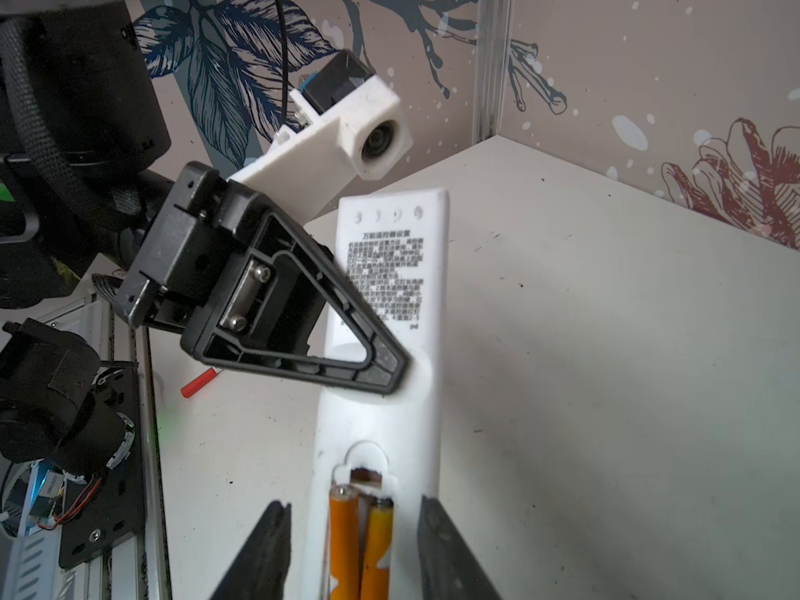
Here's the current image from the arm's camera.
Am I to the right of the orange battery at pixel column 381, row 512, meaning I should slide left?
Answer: no
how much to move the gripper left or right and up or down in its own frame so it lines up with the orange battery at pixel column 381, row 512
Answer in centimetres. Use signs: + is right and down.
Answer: [1.1, 2.5]
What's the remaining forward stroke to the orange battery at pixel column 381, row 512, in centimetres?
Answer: 1.9
